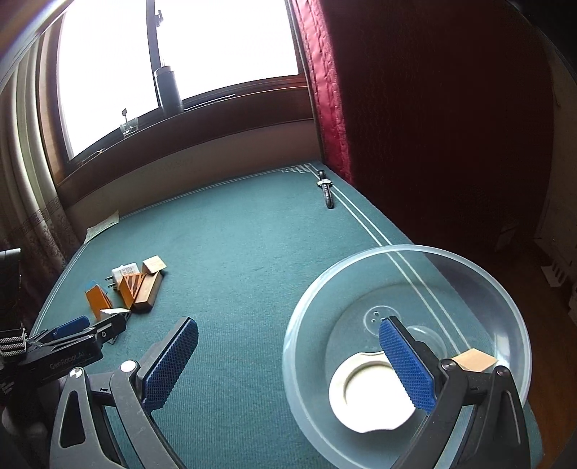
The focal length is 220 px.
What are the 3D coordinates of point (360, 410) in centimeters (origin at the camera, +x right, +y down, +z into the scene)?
(4.7, 10.5, 11.6)

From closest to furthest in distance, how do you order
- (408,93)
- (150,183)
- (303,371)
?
(303,371)
(408,93)
(150,183)

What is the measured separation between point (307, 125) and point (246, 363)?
2.060 ft

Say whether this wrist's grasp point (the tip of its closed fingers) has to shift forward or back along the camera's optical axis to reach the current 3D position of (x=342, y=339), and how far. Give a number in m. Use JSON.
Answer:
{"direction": "forward", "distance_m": 0.056}

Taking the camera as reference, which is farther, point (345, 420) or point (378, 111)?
point (378, 111)

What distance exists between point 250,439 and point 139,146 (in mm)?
746

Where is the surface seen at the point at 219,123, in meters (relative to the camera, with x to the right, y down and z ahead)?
(-0.201, -0.373, 0.534)

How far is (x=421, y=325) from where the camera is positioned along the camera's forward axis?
17.7cm

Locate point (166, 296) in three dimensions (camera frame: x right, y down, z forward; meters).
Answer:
(-0.163, 0.056, 0.258)

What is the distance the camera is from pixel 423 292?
206 millimetres

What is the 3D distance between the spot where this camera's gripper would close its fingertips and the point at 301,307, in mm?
53

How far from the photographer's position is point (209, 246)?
33.4 cm

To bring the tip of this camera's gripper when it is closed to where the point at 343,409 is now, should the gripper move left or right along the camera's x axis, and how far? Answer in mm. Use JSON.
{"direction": "right", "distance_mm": 34}

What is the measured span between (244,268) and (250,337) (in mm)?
103

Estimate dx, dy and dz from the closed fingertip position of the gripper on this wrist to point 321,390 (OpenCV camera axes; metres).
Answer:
(0.023, 0.068, 0.017)

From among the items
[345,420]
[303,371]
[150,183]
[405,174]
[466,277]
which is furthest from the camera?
[150,183]

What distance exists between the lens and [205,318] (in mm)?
225

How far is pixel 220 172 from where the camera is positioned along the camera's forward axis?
0.607m

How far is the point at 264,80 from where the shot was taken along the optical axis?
0.577 m

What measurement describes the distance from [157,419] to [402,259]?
0.983ft

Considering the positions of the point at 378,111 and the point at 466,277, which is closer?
the point at 466,277

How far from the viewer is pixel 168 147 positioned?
535 mm

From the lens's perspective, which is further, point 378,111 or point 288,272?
point 378,111

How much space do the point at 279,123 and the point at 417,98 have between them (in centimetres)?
38.7

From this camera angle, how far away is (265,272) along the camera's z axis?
269 millimetres

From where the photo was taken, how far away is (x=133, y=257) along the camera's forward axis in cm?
35.0

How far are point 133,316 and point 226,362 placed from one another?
0.163 m
